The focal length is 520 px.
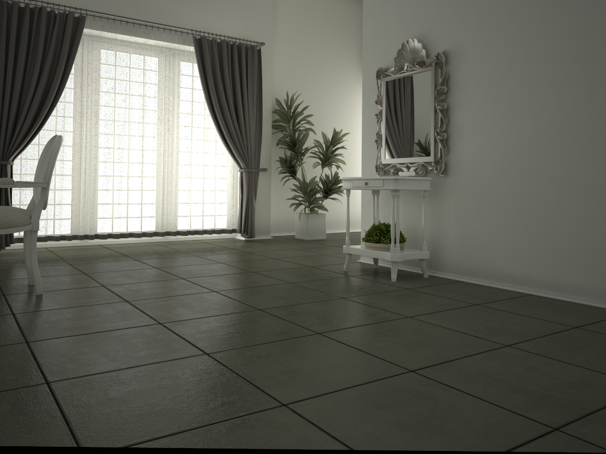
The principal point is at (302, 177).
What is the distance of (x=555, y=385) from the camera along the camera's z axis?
190 centimetres

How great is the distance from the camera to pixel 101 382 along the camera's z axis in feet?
6.17

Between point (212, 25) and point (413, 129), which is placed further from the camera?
point (212, 25)

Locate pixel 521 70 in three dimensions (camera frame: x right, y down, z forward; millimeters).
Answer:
(1543, -762, 3697)

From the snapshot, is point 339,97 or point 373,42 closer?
point 373,42

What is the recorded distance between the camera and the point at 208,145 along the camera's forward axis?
22.2ft

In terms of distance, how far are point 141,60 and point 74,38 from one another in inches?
31.0

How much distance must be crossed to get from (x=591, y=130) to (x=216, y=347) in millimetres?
2622

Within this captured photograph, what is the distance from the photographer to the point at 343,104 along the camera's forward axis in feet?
27.7

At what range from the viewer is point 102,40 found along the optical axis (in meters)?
6.04

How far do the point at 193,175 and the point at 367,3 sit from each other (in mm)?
3042

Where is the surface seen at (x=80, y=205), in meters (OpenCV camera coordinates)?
(-2.50, 0.31, 5.87)

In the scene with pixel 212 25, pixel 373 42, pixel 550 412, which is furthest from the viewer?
pixel 212 25

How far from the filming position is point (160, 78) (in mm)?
6385

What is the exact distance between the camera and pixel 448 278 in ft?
13.6

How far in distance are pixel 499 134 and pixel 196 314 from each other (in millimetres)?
2482

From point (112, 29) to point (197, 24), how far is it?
1088 mm

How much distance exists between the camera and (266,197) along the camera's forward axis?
23.9ft

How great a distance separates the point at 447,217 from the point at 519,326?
1559 mm

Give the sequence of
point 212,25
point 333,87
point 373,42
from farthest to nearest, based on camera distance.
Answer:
1. point 333,87
2. point 212,25
3. point 373,42

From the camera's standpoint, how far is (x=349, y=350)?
7.48 feet

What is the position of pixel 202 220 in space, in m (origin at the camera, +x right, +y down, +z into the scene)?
(-1.28, 0.54, 6.61)
